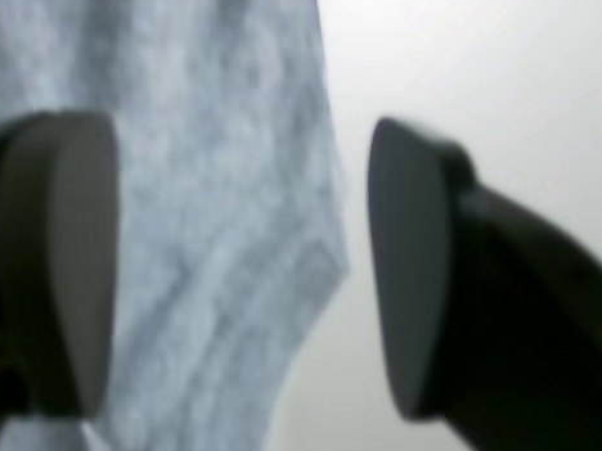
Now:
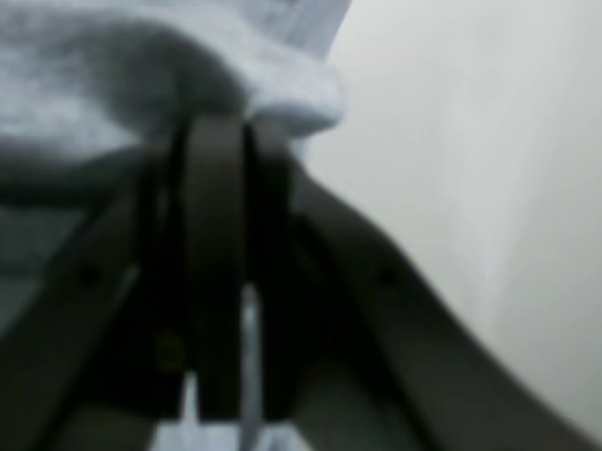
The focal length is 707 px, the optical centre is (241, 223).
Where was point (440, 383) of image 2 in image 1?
on the gripper
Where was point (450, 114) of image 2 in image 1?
hidden
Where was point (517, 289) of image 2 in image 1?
out of view
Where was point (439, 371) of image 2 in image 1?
on the gripper
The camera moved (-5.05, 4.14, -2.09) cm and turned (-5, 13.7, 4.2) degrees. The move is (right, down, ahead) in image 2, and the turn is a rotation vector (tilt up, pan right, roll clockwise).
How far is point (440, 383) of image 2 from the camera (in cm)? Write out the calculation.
Match in image 1: it moves with the camera, so can't triangulate
Estimated depth ≈ 6.7 cm
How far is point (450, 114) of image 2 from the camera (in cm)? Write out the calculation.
Match in image 1: hidden, so can't triangulate
Estimated depth ≈ 31.5 cm
